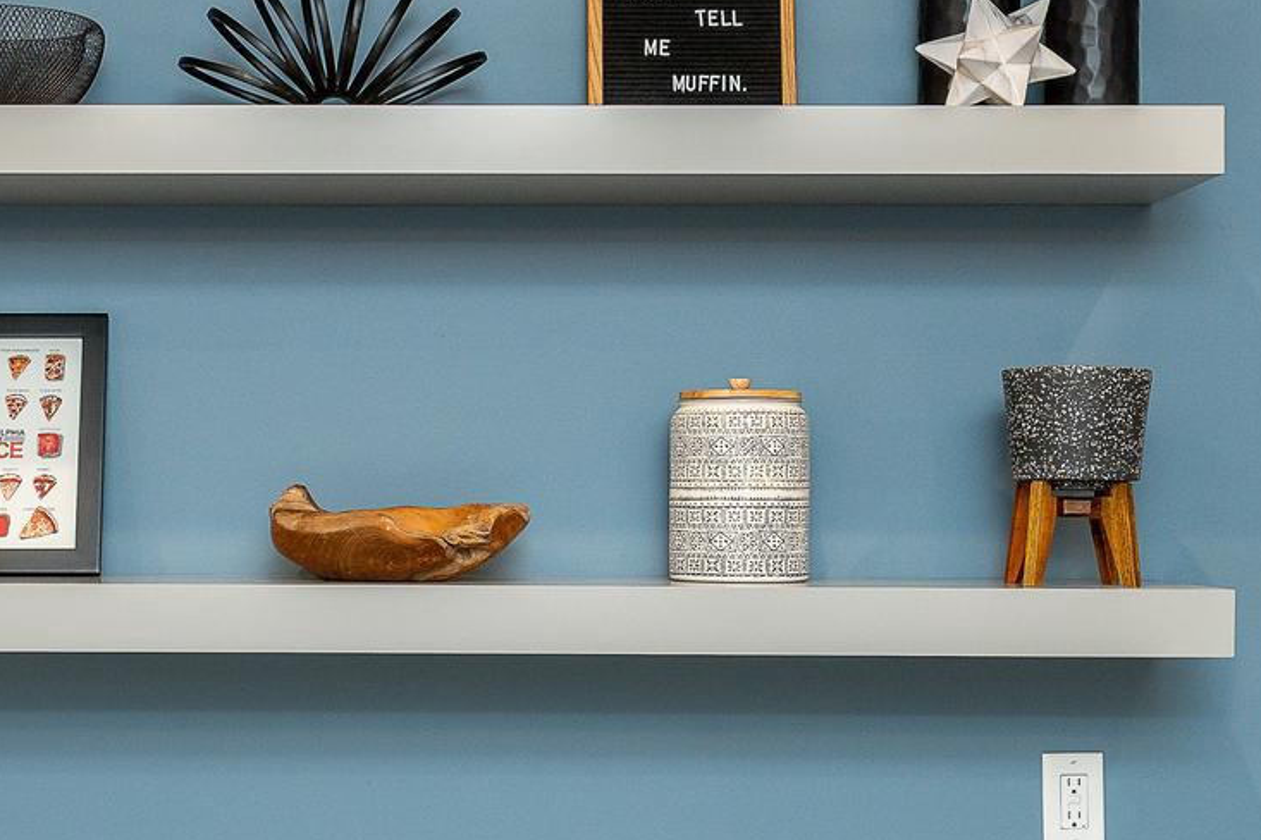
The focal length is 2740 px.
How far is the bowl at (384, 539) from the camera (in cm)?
320.0
